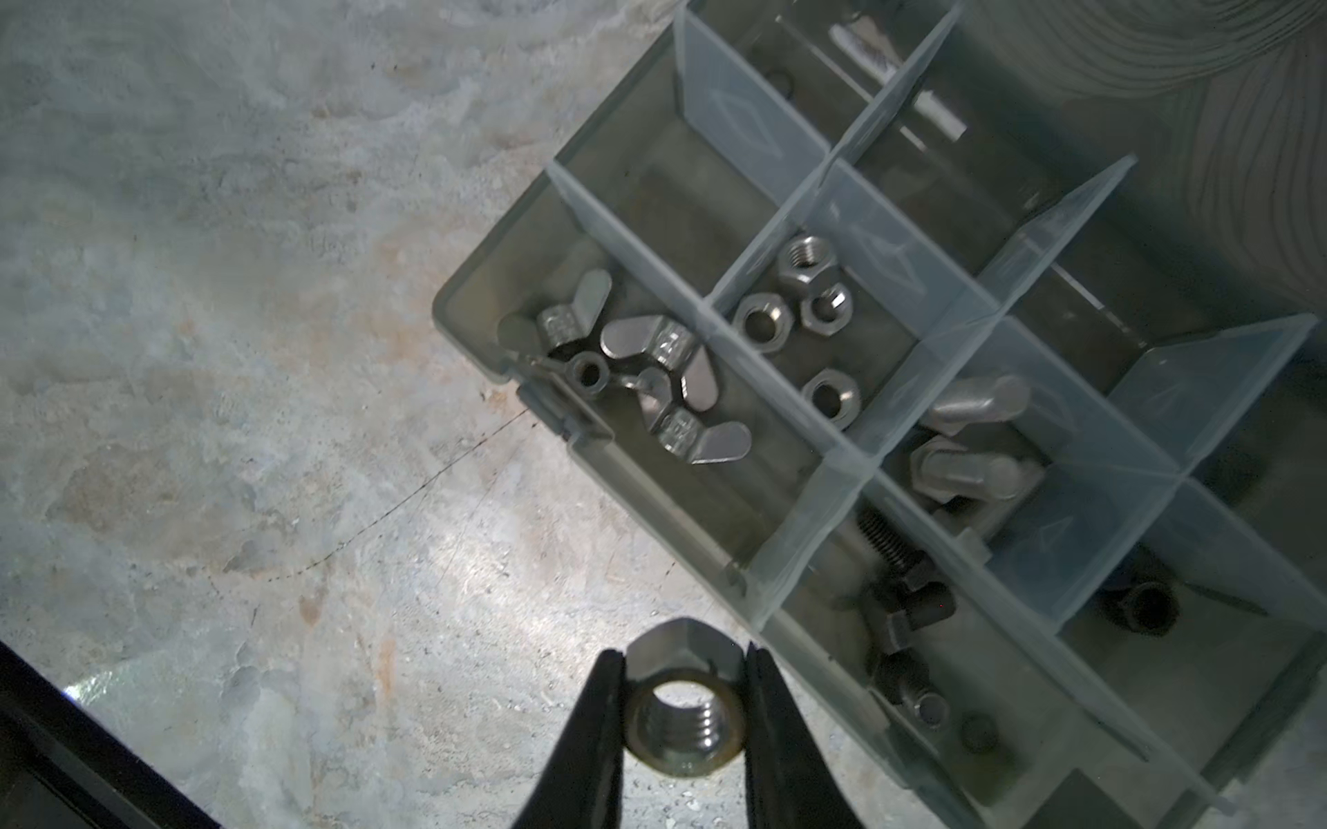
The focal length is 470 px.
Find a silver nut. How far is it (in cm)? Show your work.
Pixel: (808, 257)
Endpoints: (803, 236), (813, 296)
Apparent size = sqrt((813 - 803)**2 + (296 - 236)**2) = 61 px
Physical size ~ 2.5 cm
Distance from the camera = focal length * physical size / apparent size = 470 * 2.5 / 61 = 19.3 cm
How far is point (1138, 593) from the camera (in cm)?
18.6
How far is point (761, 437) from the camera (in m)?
0.20
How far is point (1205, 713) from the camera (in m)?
0.16
